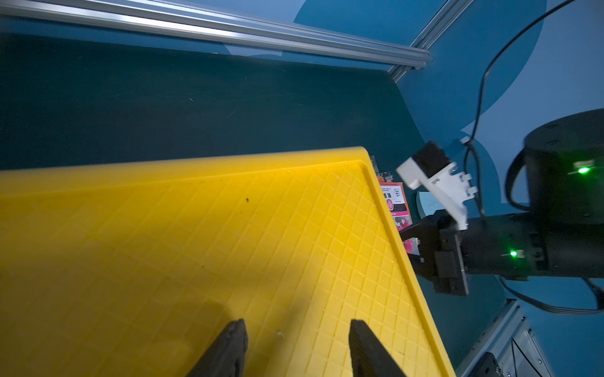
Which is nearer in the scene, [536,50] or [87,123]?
[87,123]

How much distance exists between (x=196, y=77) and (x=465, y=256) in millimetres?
455

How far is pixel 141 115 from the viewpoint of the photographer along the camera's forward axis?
305 millimetres

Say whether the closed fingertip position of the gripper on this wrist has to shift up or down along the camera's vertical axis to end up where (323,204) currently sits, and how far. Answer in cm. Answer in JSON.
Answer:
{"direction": "up", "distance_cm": 4.6}

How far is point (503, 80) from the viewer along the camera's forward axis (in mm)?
500

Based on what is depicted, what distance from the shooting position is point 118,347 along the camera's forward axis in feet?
0.26

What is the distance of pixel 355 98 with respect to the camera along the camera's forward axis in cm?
54.4

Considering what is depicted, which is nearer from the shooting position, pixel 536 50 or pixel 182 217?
pixel 182 217

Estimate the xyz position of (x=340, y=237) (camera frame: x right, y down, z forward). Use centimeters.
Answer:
(2.7, 2.5, 13.8)

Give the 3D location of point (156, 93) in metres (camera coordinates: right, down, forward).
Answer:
(-0.217, -0.149, 0.323)

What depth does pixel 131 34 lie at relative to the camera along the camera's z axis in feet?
1.07

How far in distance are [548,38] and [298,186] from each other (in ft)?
2.16

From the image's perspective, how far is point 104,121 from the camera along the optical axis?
0.931 feet

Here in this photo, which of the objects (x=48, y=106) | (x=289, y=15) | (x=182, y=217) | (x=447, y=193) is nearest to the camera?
(x=182, y=217)

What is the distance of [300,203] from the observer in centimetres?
13.5

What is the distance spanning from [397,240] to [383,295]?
38 mm

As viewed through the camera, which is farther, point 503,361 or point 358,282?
point 503,361

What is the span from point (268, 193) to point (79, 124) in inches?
12.27

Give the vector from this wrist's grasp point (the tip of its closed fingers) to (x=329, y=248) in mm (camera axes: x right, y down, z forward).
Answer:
(19, -21, 37)

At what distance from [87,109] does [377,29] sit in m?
0.60

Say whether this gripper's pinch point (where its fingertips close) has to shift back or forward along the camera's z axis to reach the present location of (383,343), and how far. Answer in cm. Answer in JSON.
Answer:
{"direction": "forward", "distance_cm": 2.7}

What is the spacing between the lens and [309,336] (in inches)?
4.18

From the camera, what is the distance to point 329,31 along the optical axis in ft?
1.51

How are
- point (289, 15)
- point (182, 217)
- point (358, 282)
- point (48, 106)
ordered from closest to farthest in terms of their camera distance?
1. point (182, 217)
2. point (358, 282)
3. point (48, 106)
4. point (289, 15)

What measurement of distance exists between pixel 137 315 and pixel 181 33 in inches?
15.58

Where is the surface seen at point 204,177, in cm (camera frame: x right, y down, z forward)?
(-5.1, -1.0, 11.5)

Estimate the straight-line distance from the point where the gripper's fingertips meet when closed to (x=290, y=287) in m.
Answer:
0.02
